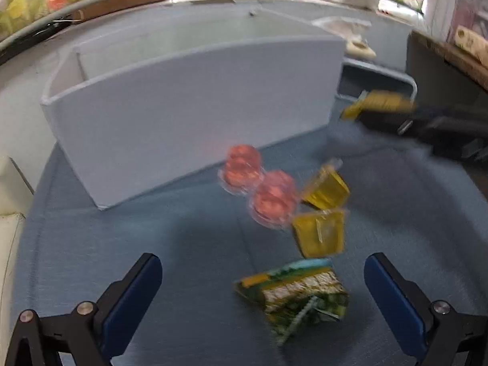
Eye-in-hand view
Quick check: width of the small yellow packet at pixel [319, 231]? A rough figure will do.
4 centimetres
The small yellow packet at pixel [319, 231] is how far from the white box at pixel [143, 106]? A rough figure will do.
16 centimetres
Between the white box at pixel [143, 106] and the green packet at pixel [299, 294], what's closest to the camera?
the green packet
